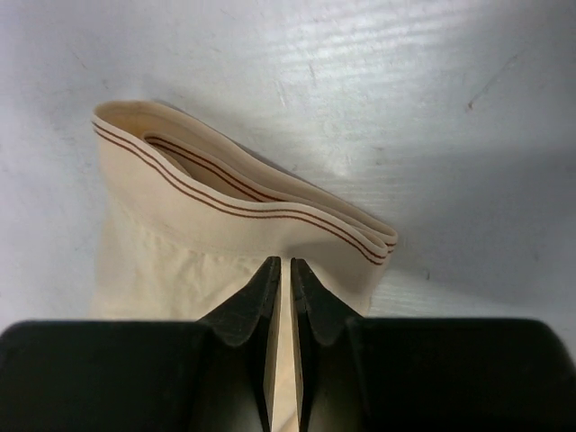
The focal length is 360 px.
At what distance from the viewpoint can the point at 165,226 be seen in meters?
0.16

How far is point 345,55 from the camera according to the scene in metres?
0.13

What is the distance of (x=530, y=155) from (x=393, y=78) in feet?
0.17

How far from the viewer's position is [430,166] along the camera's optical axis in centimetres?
12.9

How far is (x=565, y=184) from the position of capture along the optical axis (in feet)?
0.37

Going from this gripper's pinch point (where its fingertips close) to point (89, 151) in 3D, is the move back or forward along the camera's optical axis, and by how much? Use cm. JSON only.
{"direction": "forward", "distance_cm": 6.4}

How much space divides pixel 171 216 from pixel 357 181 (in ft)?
0.27

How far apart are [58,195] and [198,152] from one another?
0.15m

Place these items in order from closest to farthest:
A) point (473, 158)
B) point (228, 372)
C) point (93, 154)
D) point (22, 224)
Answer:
1. point (228, 372)
2. point (473, 158)
3. point (93, 154)
4. point (22, 224)

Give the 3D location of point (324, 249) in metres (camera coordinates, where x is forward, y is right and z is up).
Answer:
(0.147, 0.016, -0.014)

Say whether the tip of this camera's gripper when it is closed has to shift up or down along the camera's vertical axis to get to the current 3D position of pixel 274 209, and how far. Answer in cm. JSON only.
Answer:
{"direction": "up", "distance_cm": 2.1}

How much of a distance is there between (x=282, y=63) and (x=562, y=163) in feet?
0.34

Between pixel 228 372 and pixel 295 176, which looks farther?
pixel 295 176

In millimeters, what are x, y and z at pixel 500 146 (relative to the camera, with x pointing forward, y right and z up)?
(117, 71, 23)

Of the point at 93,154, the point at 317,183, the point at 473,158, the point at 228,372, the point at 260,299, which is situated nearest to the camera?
the point at 228,372

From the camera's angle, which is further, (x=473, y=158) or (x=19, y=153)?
(x=19, y=153)

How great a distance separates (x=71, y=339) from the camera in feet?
0.11

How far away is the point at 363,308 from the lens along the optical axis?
161 mm

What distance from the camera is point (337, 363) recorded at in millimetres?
43

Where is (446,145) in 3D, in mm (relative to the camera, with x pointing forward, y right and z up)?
(124, 57, 24)

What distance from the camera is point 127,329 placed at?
0.03 meters

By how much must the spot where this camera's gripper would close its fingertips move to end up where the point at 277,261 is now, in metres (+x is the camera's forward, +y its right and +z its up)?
(-0.009, 0.000, 0.000)

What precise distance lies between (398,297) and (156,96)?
0.15 meters

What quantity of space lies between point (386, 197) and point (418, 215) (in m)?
0.01

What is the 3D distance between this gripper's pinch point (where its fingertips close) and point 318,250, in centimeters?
1.7

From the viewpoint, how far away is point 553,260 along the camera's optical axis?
0.12 meters

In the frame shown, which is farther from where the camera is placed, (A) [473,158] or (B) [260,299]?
(A) [473,158]
